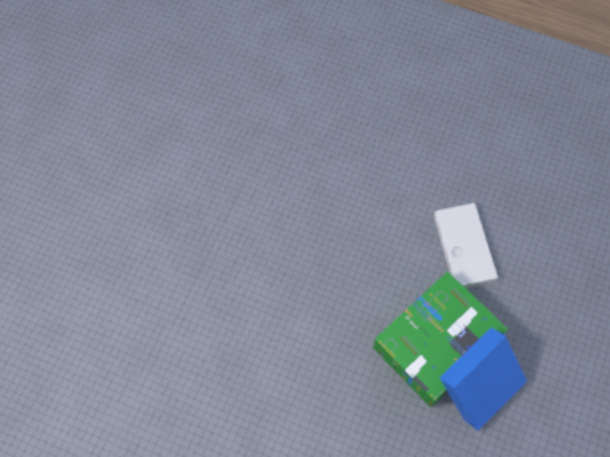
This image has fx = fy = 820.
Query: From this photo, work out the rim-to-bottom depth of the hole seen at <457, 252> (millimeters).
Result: ~6mm
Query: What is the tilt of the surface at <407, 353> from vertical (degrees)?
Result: ~90°
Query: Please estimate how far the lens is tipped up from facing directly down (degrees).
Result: ~22°
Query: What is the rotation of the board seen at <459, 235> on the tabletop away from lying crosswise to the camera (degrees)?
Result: ~78°
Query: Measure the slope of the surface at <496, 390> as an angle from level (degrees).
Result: ~53°
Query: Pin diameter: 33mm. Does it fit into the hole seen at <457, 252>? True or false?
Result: False
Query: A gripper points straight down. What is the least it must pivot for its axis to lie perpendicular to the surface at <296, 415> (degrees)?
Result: ~0°
